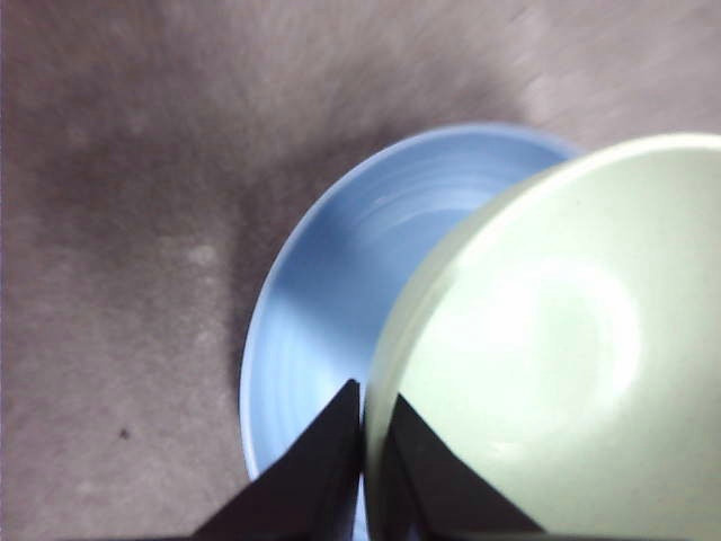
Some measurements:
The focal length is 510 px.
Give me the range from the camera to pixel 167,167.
0.192 m
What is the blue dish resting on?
A brownish-grey surface
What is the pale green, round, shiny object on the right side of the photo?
It is a plate or shallow bowl.
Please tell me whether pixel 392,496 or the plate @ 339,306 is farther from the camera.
the plate @ 339,306
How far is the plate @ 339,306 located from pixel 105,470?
0.103 m
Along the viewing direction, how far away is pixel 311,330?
0.200 m
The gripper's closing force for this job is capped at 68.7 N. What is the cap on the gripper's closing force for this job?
The closing force is capped at 68.7 N.
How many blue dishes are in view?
One
